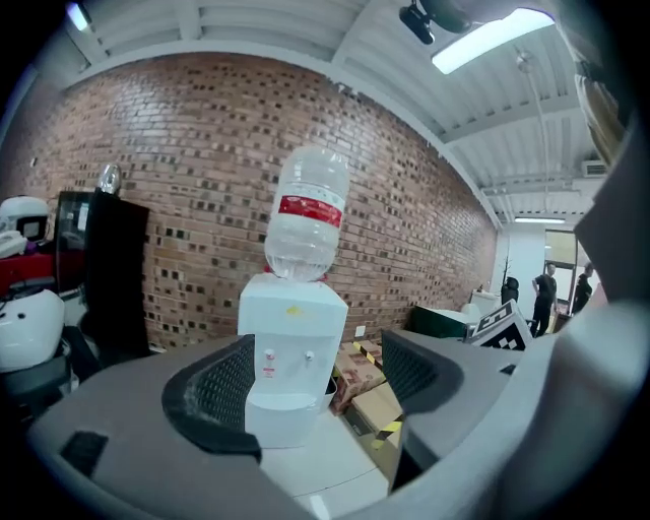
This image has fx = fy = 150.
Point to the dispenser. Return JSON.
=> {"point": [293, 325]}
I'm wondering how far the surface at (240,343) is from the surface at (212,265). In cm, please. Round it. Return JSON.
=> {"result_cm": 92}
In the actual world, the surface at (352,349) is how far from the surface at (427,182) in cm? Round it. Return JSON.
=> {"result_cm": 174}
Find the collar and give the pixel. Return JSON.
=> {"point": null}
